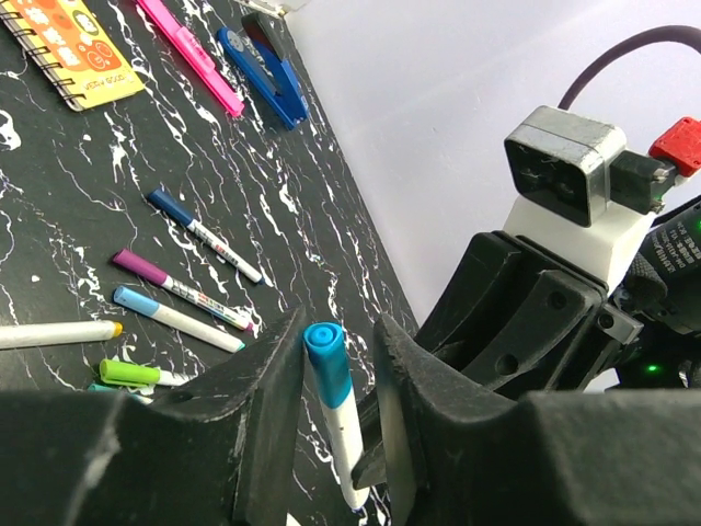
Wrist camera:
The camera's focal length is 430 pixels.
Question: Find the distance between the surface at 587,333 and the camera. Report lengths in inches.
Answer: It's 7.3 in away.

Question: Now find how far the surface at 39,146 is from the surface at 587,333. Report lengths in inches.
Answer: It's about 14.0 in.

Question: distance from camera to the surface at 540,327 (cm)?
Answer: I'd say 17.3 cm.

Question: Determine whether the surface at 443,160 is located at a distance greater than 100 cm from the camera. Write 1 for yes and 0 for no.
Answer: 0

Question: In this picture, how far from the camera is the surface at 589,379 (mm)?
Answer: The depth is 192 mm.

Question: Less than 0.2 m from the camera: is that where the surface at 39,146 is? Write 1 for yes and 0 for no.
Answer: 0

